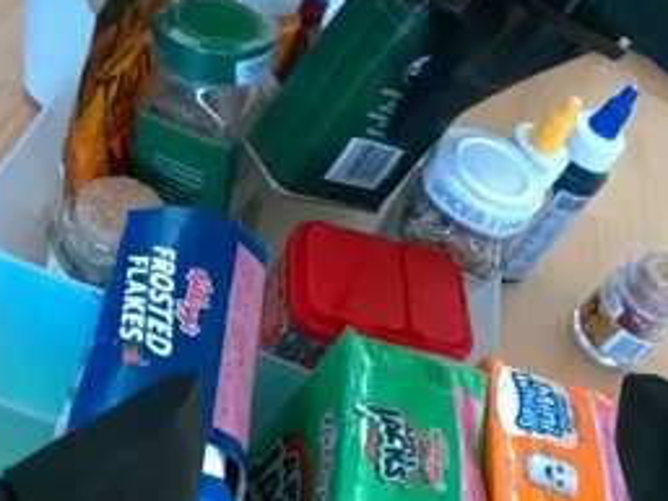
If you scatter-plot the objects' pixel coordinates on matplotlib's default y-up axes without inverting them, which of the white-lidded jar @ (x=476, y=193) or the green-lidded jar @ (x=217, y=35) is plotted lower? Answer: the green-lidded jar
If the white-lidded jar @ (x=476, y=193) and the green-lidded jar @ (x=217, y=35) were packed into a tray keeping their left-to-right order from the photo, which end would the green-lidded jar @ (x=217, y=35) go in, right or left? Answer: left
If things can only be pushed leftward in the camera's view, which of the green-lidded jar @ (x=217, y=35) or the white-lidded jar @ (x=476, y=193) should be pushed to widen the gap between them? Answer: the green-lidded jar
